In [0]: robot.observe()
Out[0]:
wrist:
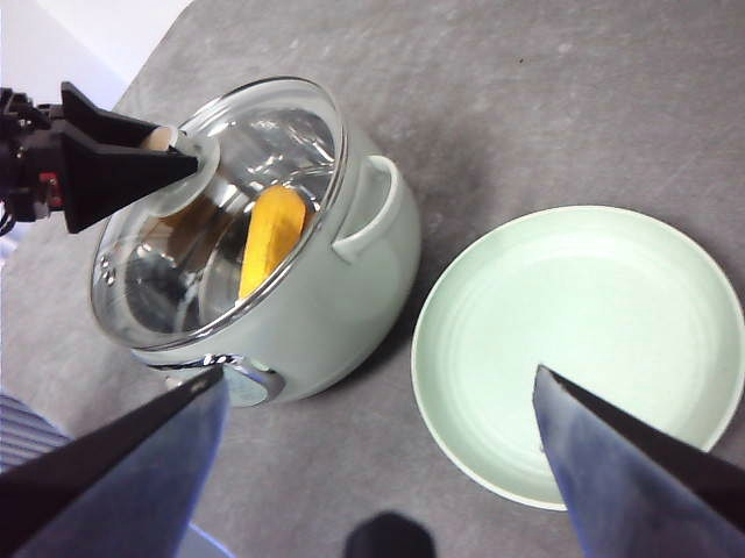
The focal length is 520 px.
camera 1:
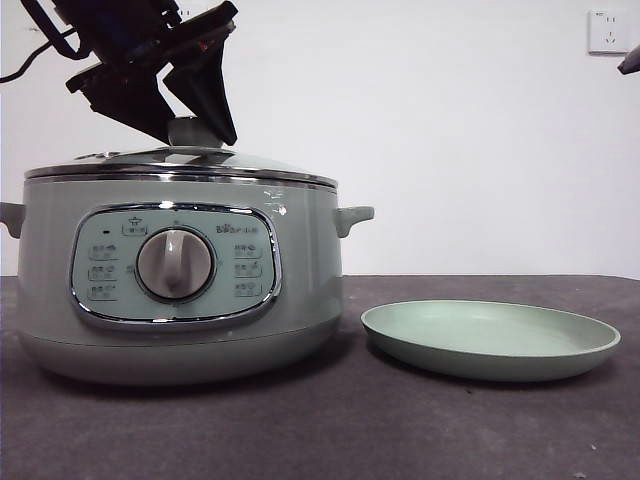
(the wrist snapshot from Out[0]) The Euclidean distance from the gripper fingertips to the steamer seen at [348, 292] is 8.8 inches.
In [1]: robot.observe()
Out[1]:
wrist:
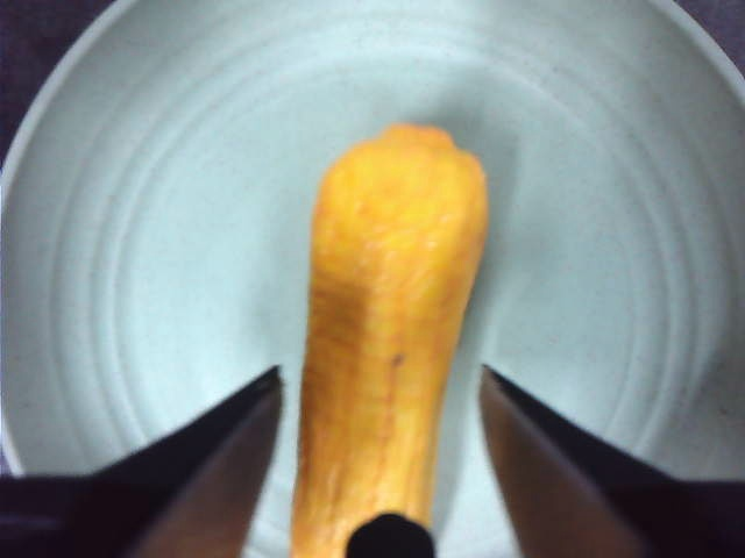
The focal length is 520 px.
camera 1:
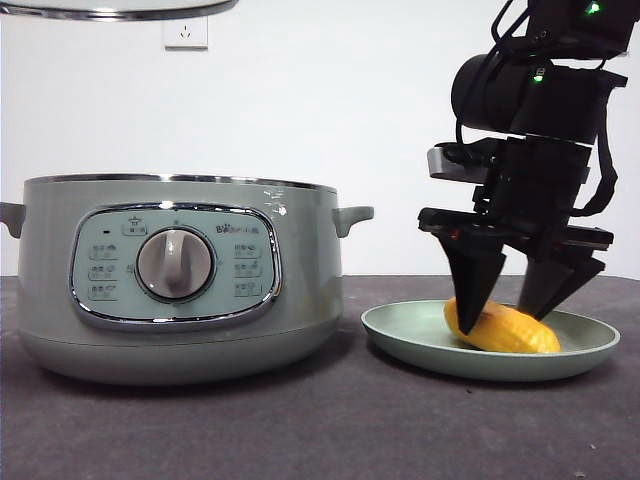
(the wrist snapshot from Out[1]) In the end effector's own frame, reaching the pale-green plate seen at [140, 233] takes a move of 2.7 inches left, 1.2 inches up and 1.1 inches forward.
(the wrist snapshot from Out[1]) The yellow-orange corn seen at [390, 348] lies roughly 0.9 inches from the fingertips.
